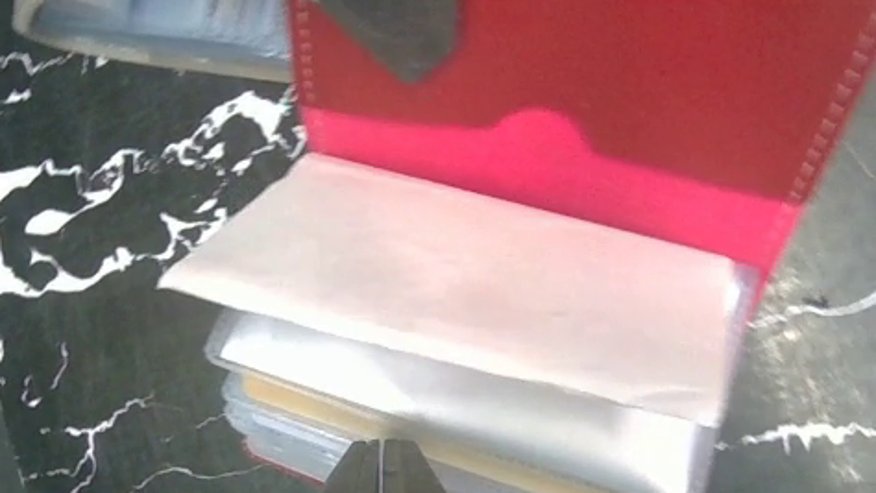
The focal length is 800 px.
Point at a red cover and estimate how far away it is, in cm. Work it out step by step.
Location: (634, 98)
Edges: (300, 88), (858, 88)
Span in the image = 858 - 300 = 558 px
True span ~ 10.4 cm
Distance = focal length * true span / span in the image = 800 * 10.4 / 558 = 14.9 cm
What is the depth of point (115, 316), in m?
0.223
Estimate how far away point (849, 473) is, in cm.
17.1
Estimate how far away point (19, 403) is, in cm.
23.7
